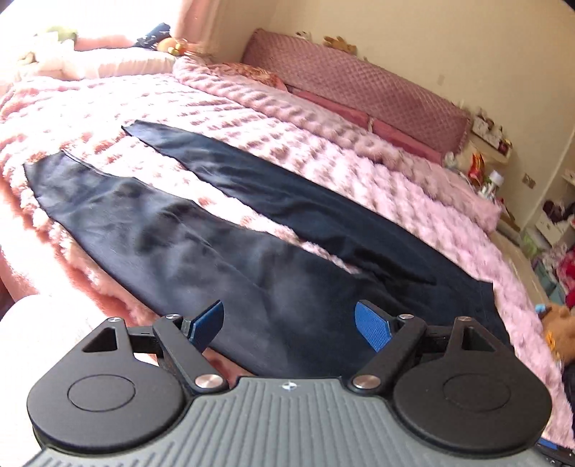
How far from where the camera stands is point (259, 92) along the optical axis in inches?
42.11

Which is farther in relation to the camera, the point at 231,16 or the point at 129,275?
the point at 231,16

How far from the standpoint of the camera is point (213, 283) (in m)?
0.289

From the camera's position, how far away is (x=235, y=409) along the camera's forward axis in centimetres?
5.2

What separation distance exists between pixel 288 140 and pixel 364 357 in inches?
26.62

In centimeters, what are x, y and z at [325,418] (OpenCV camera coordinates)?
(0.8, 4.0, 4.9)

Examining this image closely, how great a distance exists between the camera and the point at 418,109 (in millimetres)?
1751

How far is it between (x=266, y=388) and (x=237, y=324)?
20.8 cm

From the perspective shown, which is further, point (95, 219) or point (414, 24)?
point (414, 24)

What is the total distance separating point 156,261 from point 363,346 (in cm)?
25.5

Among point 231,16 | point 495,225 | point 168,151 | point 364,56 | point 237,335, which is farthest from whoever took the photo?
point 364,56

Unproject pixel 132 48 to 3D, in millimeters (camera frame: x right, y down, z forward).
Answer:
(-1011, -1238, 1189)

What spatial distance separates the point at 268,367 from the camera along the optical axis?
227 millimetres

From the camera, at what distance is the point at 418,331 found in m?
0.086

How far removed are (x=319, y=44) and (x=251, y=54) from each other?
2.020 ft

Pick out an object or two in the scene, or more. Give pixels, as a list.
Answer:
- fluffy pink blanket (377, 172)

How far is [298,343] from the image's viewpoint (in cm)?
26.1

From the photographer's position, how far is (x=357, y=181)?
0.666 meters
